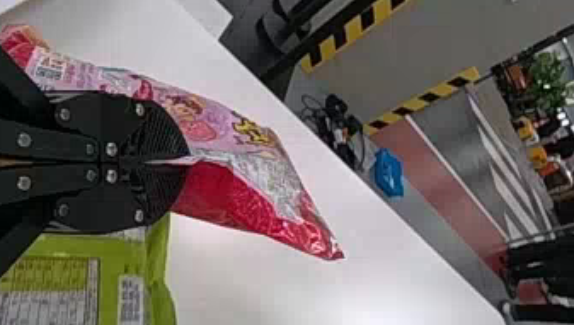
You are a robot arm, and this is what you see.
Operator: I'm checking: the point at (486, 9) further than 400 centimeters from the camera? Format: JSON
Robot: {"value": false}
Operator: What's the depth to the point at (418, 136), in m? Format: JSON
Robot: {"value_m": 3.497}
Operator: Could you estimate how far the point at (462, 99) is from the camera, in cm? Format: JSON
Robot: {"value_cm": 616.8}
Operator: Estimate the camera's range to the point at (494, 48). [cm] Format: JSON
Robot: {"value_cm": 194.5}
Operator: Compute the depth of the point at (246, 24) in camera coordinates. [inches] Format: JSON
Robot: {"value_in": 79.8}
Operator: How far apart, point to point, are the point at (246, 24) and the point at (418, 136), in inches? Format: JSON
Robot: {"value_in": 84.5}
